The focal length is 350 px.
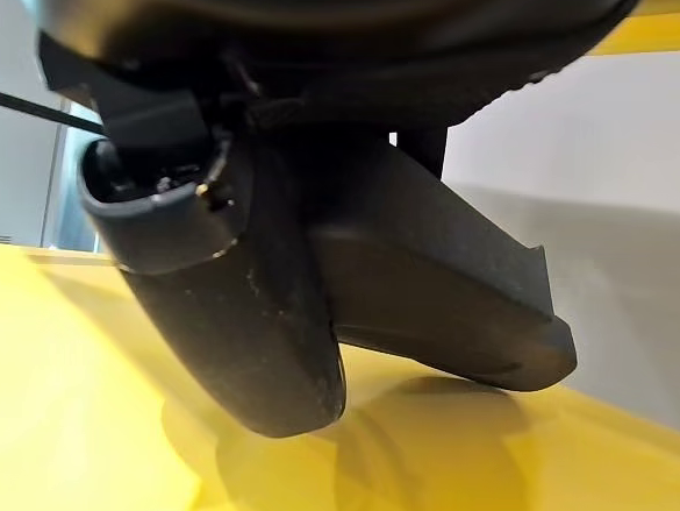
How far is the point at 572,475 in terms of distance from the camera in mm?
135

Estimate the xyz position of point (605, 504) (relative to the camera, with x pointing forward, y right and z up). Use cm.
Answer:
(12.6, 9.6, -9.0)

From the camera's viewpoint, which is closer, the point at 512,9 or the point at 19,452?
the point at 512,9

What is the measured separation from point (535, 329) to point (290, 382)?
10.2 centimetres

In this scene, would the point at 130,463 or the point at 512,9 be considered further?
the point at 130,463

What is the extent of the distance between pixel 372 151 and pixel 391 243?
0.026 m

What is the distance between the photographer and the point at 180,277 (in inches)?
2.56

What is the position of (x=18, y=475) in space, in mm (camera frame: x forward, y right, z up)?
(89, -85, -58)

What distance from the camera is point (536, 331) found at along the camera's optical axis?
0.137m

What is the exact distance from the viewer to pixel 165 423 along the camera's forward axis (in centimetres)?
11.6

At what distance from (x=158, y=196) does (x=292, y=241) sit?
27 millimetres

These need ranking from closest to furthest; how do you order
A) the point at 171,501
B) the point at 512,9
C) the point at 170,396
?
the point at 512,9, the point at 171,501, the point at 170,396

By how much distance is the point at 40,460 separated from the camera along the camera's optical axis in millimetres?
93

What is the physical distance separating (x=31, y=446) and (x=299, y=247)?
0.098 metres

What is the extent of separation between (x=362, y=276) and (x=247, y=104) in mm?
50

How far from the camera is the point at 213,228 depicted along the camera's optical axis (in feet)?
0.200

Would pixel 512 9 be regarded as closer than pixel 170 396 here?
Yes

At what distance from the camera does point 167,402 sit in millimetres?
126

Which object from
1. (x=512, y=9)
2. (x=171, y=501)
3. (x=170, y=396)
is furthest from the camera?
(x=170, y=396)

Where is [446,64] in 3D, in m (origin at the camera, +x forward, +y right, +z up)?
(0.062, 0.018, 0.033)

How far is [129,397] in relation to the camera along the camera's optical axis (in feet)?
0.416

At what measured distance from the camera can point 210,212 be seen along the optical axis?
0.060m

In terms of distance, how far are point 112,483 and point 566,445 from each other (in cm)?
17.3
